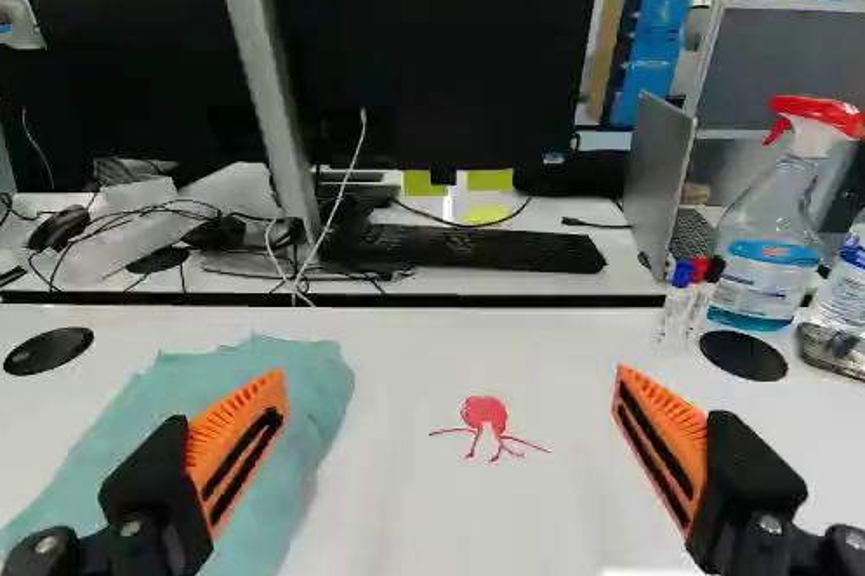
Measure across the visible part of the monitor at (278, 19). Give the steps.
Physical span ≈ 68.6 cm
Edges: (39, 19), (589, 19)
Span in pixels = 589 − 39 = 550 px
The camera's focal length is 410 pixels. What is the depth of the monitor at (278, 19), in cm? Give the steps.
Distance from the camera = focal length × physical span / span in pixels = 410 × 68.6 / 550 = 51.1 cm
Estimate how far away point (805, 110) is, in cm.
41.2
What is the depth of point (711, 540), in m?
0.114
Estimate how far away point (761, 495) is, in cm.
10.7
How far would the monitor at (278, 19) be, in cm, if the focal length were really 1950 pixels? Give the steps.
Distance from the camera = focal length × physical span / span in pixels = 1950 × 68.6 / 550 = 243.2 cm
